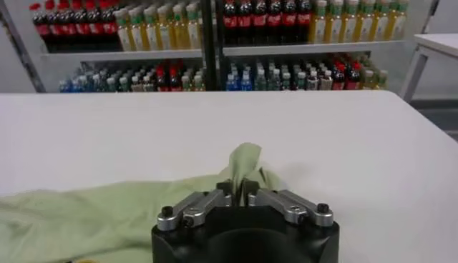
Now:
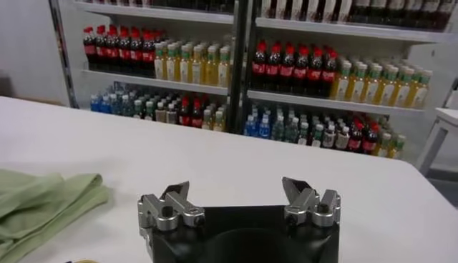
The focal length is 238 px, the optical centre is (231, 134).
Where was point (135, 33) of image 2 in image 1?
[90, 3]
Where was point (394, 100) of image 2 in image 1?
[373, 34]
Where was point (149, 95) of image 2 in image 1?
[121, 71]
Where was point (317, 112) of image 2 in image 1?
[297, 60]
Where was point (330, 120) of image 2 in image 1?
[311, 66]
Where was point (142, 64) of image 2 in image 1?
[105, 37]
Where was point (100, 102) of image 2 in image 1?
[70, 87]
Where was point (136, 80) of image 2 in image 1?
[103, 56]
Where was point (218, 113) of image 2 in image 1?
[197, 78]
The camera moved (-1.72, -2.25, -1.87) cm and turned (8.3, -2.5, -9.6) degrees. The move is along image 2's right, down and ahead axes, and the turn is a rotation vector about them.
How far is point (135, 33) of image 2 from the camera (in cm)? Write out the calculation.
Same point in image 1: (90, 3)
Lens distortion: small
Without the rotation = (90, 3) rotated by (-8.3, 2.5, 9.6) degrees = (131, 29)
Disparity in x = 131 - 135 = -4 px, too small to triangulate
Depth by eye ~ 131.5 cm
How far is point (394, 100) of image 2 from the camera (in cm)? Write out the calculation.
Same point in image 1: (373, 34)
Lens distortion: small
Without the rotation = (373, 34) rotated by (-8.3, 2.5, 9.6) degrees = (393, 95)
Disparity in y = 95 - 100 = -5 px, too small to triangulate
Depth by eye ~ 118.9 cm
